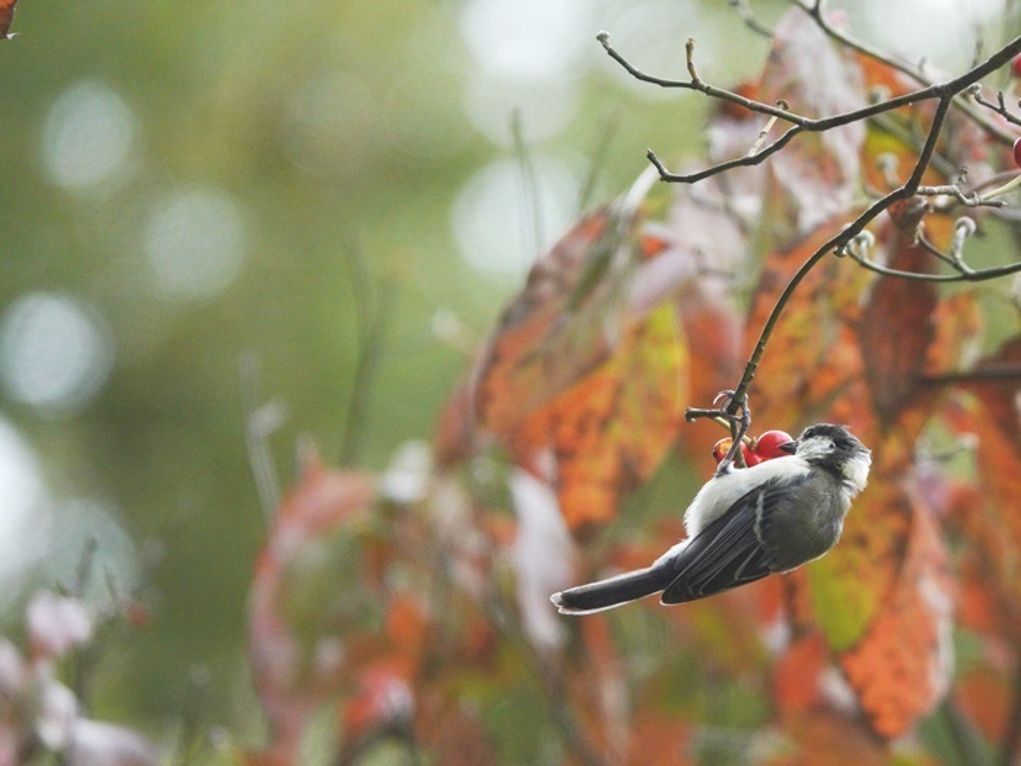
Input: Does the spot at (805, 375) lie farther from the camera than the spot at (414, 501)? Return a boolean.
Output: False
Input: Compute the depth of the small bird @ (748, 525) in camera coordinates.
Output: 67.8 cm
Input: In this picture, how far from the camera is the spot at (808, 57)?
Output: 78.6 cm
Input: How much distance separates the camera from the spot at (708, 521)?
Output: 68.2 cm
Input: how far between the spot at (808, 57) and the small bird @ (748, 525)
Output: 21.4 cm
